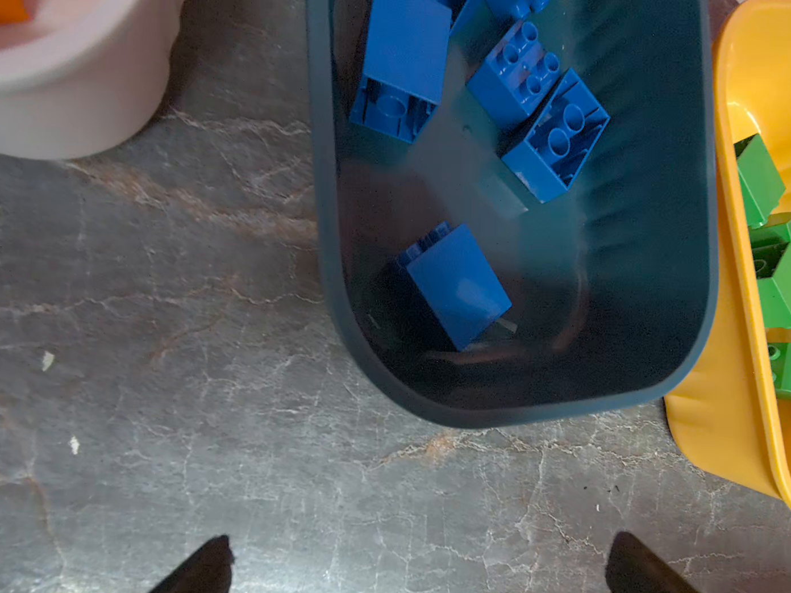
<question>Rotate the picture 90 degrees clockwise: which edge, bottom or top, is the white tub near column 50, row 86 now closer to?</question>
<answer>top</answer>
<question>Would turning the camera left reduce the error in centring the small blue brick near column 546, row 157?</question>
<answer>no</answer>
